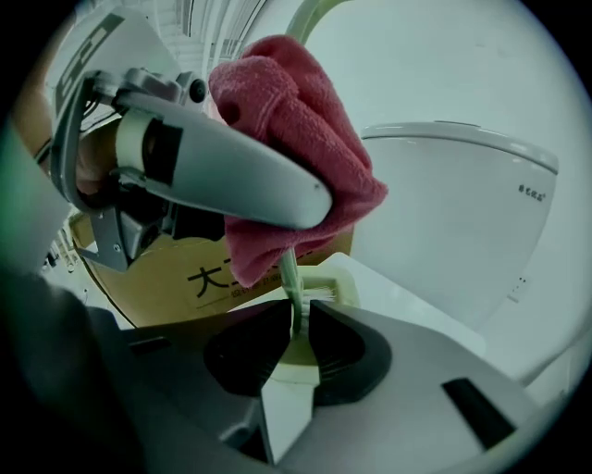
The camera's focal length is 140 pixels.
- I'd like the distance from the camera to point <209, 300>. (Unit: m) Answer in JSON.
- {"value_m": 0.306}
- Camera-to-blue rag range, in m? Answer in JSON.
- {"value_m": null}
- At which pixel can you see the pale green plastic toilet brush, and how far away, in m? Answer in JSON.
- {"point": [291, 273], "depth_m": 0.081}
- Between point <425, 271> and point <350, 180>, which is further from where the shot was taken? Answer in JSON.
- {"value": "point <425, 271>"}
